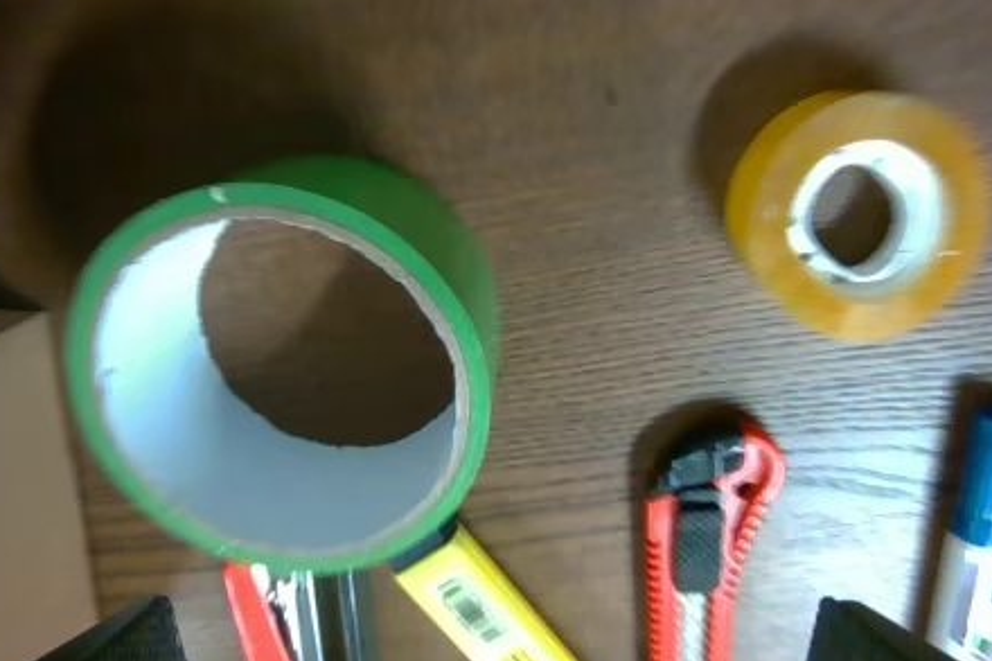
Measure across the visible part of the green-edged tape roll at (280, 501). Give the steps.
True size: about 8.9 cm
Opposite edges: (66, 364), (492, 364)
Apparent size = 492 - 66 = 426 px
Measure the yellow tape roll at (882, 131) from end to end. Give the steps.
True size: about 5.8 cm
Opposite edges: (776, 118), (953, 295)
Apparent size = sqrt((953 - 776)^2 + (295 - 118)^2) = 250 px
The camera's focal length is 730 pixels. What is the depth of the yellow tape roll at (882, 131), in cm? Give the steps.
Depth = focal length * true size / apparent size = 730 * 5.8 / 250 = 16.9 cm
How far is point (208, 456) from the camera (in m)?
0.180
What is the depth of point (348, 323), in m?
0.199
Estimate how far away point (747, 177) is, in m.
0.172
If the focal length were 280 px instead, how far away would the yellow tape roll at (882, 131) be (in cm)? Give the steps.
Depth = focal length * true size / apparent size = 280 * 5.8 / 250 = 6.5 cm
